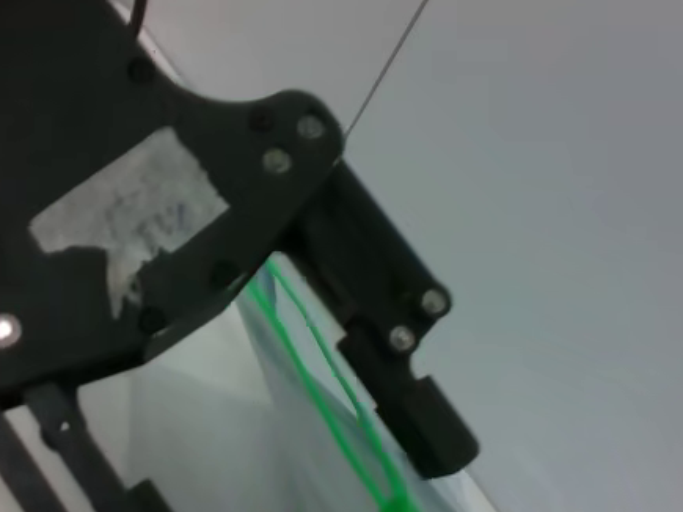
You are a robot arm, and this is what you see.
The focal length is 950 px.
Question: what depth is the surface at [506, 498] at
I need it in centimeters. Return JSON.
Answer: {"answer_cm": 47.7}

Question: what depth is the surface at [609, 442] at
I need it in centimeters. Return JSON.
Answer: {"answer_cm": 43.4}

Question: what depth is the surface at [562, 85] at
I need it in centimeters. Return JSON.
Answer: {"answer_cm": 45.7}

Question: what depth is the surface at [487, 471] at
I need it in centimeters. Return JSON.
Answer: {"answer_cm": 48.7}

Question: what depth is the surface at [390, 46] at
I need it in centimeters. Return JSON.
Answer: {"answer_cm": 54.8}

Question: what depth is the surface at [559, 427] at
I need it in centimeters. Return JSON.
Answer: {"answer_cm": 45.5}

